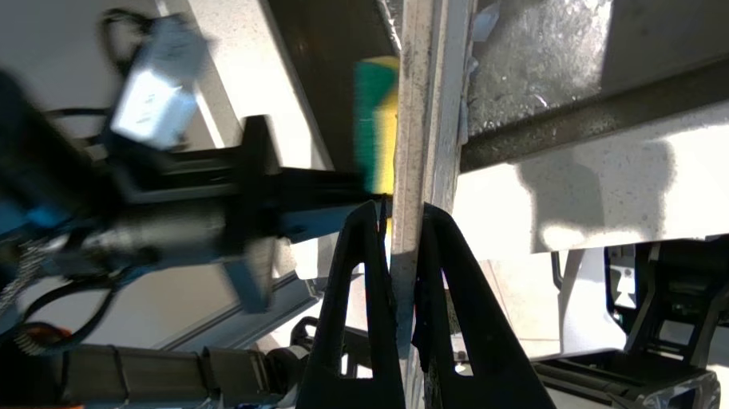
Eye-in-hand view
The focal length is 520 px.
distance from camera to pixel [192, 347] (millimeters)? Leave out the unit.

773

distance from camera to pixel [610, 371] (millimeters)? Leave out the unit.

727

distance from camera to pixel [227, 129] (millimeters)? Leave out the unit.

826

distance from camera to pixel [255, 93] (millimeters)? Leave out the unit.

764

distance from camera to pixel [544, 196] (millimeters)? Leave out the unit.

525

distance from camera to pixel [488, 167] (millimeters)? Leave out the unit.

562

